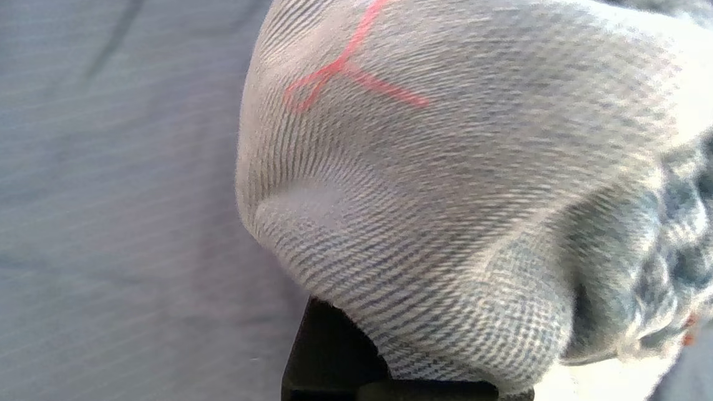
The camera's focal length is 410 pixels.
how far the surface at (205, 301) from the surface at (1, 35) 13.4 centimeters
What's the depth of the surface at (57, 0) in this frame? 16.7 centimeters
Estimate, in the real 3D scene, the distance from the surface at (196, 47) to the surface at (164, 193). 7.0 centimeters
Any idea how far the surface at (11, 110) is from the surface at (57, 0)? 5.1 centimeters
Determine whether the surface at (196, 47) or the surface at (11, 110) is closer to the camera. the surface at (11, 110)
How much distance separates the camera from the surface at (205, 301)? 18.1 centimeters
I want to know how far the surface at (201, 22) is from the camera. 18.9 centimeters
Quick one: depth of the surface at (164, 193)? 17.1 centimeters
